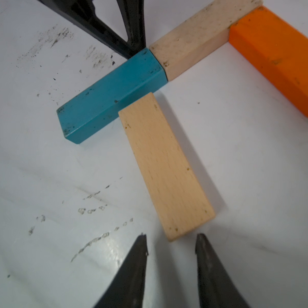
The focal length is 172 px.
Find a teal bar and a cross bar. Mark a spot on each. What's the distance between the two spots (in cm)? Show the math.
Teal bar: at (110, 99), depth ≈ 13.0 cm
Cross bar: at (163, 165), depth ≈ 10.5 cm
Difference in the image plane ≈ 6.0 cm
Depth difference = 13.0 − 10.5 = 2.5 cm
Distance = √(difference in the image plane² + depth difference²) = √(6.0² + 2.5²) = 6.5 cm
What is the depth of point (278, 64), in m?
0.11
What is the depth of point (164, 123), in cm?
11.4
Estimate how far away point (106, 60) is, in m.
0.16
